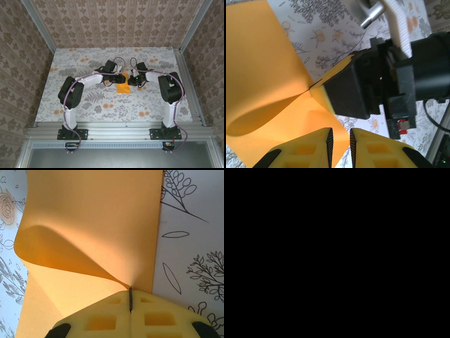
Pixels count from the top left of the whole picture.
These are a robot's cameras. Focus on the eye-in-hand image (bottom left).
- the sheet seen at <92, 181> lateral side vs the fingertips: left
- Wrist image vertical direction from the gripper's centerline for the sheet seen at <92, 181>: up
